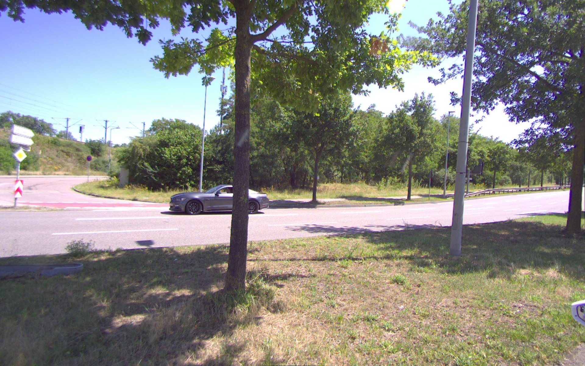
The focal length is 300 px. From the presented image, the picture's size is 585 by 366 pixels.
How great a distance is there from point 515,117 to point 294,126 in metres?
12.6

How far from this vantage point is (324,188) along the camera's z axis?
109 feet

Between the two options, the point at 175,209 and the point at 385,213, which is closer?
the point at 175,209

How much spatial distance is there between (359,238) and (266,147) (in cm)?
2284

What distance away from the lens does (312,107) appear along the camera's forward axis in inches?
171

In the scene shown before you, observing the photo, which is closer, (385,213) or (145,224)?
(145,224)

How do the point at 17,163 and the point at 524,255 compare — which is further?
the point at 17,163

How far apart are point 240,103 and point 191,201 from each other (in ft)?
35.5

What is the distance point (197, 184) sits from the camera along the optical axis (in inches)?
1056

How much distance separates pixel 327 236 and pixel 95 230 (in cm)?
624

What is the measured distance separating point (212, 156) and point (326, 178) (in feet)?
54.7

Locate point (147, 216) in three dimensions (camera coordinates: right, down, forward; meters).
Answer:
(-5.63, 1.14, 11.44)

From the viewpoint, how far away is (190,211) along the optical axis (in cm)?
1371

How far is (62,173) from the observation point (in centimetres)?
4338

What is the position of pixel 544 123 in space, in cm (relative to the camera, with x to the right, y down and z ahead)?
(880, -209, 1056)

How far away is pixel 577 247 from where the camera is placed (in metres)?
6.83

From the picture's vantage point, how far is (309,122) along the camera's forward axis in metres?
20.5

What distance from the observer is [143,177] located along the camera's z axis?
27.2 metres

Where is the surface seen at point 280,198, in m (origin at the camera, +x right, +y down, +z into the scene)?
(-1.11, 0.96, 23.47)

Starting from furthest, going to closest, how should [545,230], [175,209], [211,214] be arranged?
[175,209], [211,214], [545,230]

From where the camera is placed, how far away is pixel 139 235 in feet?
25.0

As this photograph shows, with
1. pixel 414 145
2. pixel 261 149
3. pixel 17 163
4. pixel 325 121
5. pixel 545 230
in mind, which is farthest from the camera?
pixel 17 163

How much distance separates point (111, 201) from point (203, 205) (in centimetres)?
786
